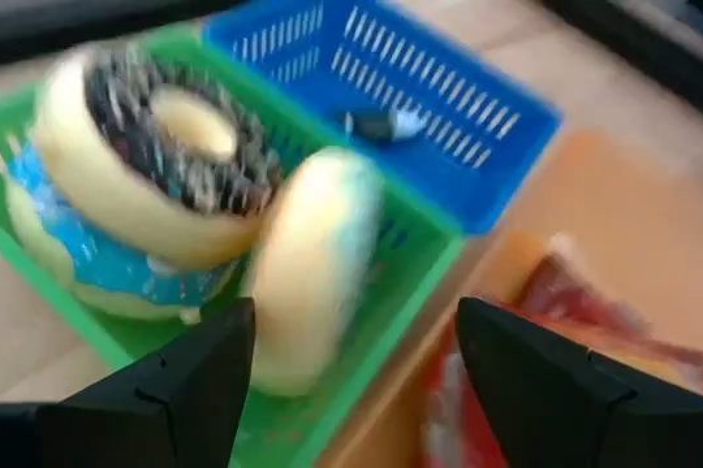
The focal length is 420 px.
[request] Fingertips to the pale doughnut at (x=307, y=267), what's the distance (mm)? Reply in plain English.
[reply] The separation between the fingertips and the pale doughnut at (x=307, y=267) measures 17 millimeters.
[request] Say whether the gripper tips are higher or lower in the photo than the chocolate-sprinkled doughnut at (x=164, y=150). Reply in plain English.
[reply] In the photo, the gripper tips appear lower than the chocolate-sprinkled doughnut at (x=164, y=150).
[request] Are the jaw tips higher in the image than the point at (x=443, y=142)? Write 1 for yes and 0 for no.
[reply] 0.
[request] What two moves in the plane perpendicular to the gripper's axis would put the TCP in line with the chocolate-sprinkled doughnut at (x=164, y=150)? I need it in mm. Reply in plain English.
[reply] The alignment correction needed for the chocolate-sprinkled doughnut at (x=164, y=150) in the gripper's frame is 52 millimeters left and 39 millimeters up.
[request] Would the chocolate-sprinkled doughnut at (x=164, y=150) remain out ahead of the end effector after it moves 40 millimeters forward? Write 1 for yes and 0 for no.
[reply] 0
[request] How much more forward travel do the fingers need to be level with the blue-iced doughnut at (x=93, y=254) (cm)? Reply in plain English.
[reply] The fingertips would come level with the blue-iced doughnut at (x=93, y=254) after a forward move of 1.6 centimeters.
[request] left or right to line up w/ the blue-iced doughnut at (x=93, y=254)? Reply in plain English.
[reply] In the photo, the blue-iced doughnut at (x=93, y=254) is found to the left of the gripper.
